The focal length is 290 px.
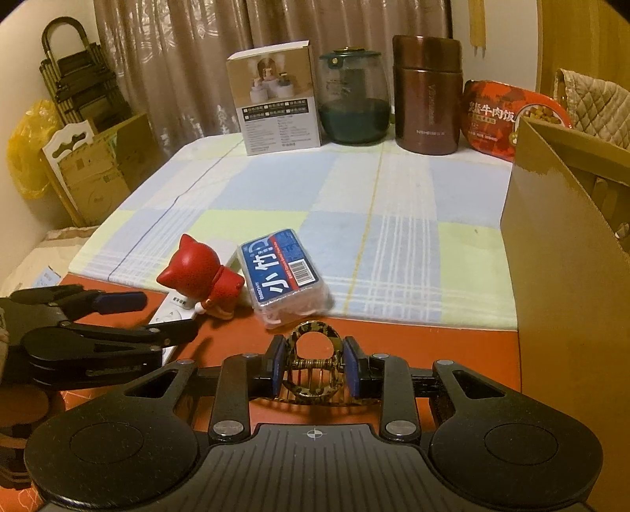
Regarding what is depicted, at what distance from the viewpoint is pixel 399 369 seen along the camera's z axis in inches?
3.37

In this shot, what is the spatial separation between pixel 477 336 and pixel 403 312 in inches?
2.51

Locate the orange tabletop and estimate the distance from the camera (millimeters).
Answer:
[413, 334], 210 millimeters

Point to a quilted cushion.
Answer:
[595,98]

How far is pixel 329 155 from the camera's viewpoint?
444 millimetres

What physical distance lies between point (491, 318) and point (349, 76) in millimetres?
391

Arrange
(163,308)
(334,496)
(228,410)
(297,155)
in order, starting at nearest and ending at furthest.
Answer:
(334,496), (228,410), (163,308), (297,155)

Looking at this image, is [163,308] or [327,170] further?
[327,170]

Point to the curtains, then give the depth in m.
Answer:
[176,58], 1.127 m

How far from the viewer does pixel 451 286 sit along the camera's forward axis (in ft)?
0.769

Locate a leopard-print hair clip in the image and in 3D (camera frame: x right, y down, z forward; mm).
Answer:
(314, 368), at (0, 41, 124)

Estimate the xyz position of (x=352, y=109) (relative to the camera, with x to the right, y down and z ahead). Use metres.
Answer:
(0.062, -0.260, 0.417)

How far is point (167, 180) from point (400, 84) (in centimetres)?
43.1

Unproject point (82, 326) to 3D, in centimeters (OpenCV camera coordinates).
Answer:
(-14.4, 3.3, 14.0)

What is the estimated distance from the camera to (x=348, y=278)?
257 millimetres

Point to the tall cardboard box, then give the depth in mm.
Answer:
(563, 252), 123 mm

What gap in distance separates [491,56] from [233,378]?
3.032 feet

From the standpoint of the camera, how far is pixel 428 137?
15.61 inches

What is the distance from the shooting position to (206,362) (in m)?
0.215

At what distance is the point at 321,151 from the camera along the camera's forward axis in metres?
0.461

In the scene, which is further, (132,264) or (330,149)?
(330,149)

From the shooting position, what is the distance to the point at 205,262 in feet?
0.724
